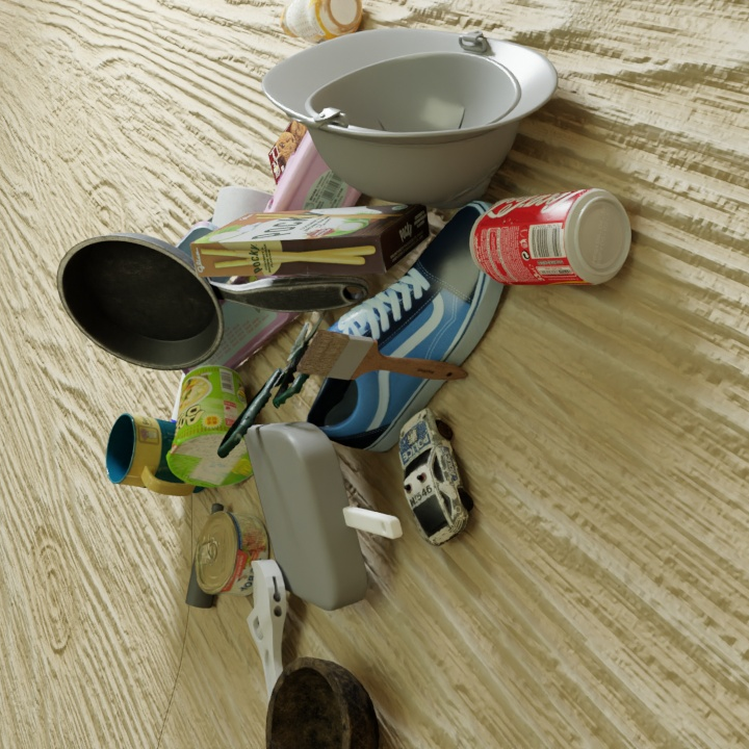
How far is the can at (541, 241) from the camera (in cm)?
67.7
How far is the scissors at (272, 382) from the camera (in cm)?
91.1
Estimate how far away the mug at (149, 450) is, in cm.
110.2
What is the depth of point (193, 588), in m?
1.036
